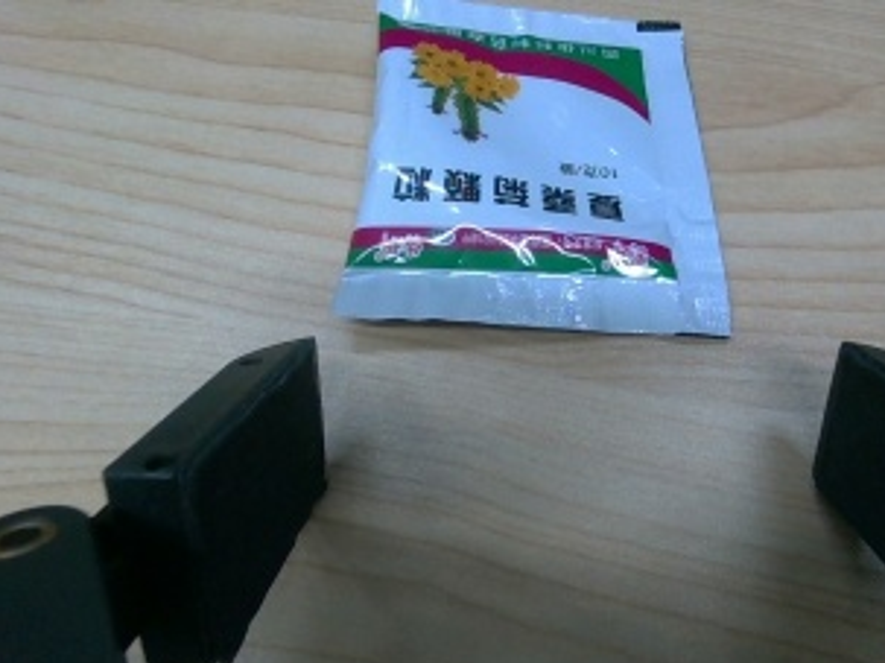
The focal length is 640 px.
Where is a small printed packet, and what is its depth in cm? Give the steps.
Location: (535, 214)
Edges: (368, 157), (706, 176)
Size in the image = √((706 − 368)² + (176 − 157)²) = 339 px
Real size ≈ 6.9 cm
Depth = focal length × real size / size in the image = 640 × 6.9 / 339 = 13.0 cm
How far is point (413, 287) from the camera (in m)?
0.112
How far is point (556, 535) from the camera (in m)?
0.098
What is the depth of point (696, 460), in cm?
10.4
